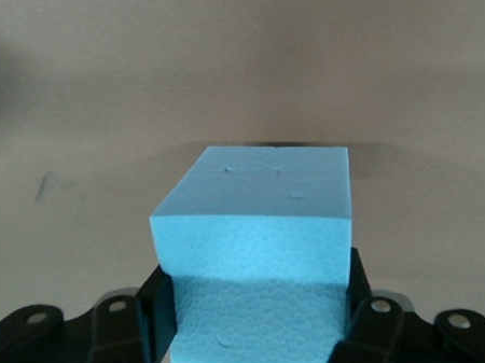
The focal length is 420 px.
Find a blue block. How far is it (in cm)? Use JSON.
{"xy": [253, 229], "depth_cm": 12.1}
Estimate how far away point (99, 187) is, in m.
0.217
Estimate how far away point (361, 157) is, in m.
0.203
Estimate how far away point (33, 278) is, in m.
0.236
